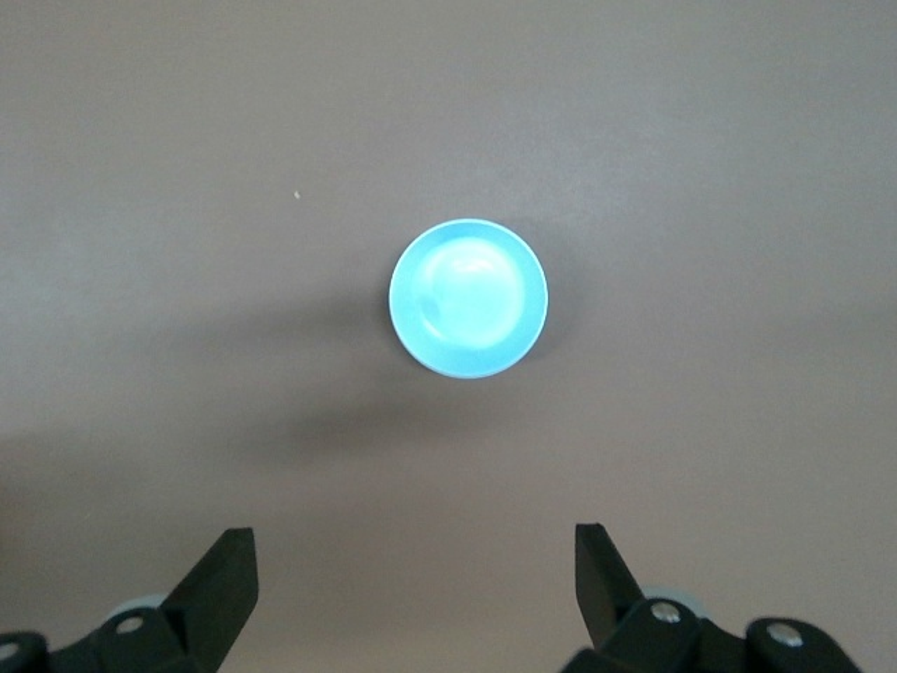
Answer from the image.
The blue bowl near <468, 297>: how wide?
Looks like 0.125 meters.
